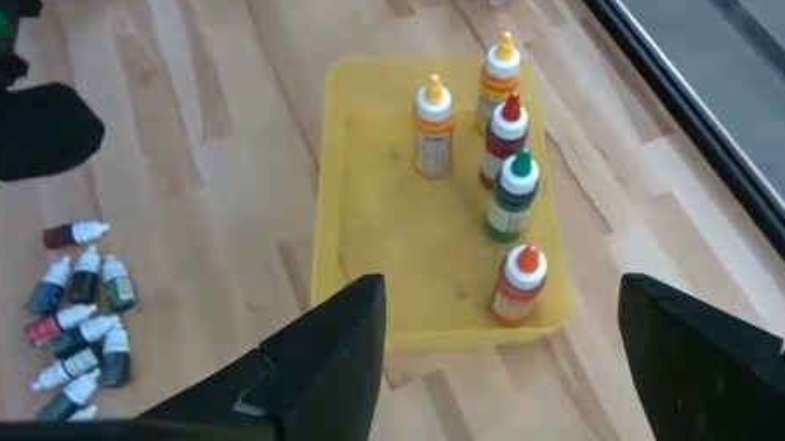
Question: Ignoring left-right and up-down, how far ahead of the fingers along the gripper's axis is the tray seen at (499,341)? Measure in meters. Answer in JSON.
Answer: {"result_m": 0.276}

